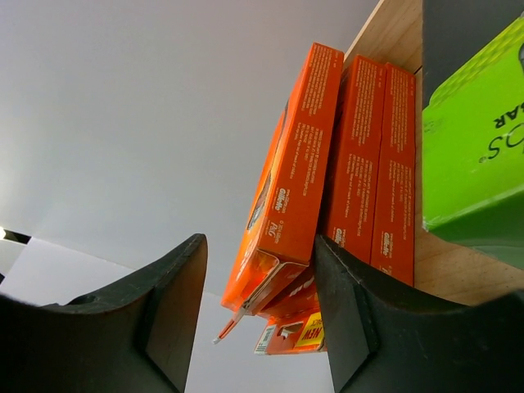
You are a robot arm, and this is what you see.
Prompt: what sideways move puts the gripper in line with the orange razor pack at (291,164)? Measure in inches. Format: JSON Positive means right.
Response: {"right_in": 0.7}

Prompt: How much more must the gripper move forward for its fingers to be level with the orange razor pack at (291,164)? Measure in inches. Format: JSON
Response: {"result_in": 1.5}

